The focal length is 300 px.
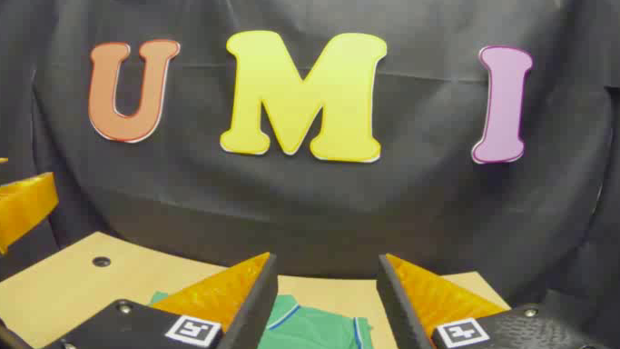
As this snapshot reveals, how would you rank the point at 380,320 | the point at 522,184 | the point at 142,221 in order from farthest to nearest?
the point at 142,221 > the point at 522,184 > the point at 380,320

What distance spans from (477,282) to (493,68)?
62.1 cm

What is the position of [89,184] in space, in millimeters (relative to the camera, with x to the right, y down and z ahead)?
(-642, 68, 668)

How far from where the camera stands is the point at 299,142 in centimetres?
61.8

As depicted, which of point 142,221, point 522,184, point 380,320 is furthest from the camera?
point 142,221

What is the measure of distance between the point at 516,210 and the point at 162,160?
904 mm

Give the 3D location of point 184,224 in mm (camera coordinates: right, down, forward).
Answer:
(-315, 154, 680)

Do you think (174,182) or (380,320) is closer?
(380,320)

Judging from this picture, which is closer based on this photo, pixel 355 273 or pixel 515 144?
pixel 515 144

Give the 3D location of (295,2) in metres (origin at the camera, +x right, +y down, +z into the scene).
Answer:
(-0.041, -0.454, 0.571)

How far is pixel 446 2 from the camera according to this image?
21.43 inches

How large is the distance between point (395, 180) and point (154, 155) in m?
0.571

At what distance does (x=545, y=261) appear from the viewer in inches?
25.52

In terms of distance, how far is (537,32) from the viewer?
51.2cm

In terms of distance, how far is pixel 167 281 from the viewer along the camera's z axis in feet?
1.962

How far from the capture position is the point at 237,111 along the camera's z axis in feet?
2.021

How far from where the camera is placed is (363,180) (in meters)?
0.623

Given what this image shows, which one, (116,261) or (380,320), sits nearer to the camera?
(380,320)

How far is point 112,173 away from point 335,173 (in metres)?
0.590

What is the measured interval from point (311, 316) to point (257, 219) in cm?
27.8

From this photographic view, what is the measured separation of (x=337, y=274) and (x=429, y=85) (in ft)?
1.852

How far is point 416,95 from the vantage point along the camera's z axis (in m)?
0.584

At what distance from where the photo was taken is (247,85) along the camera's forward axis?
0.605 m
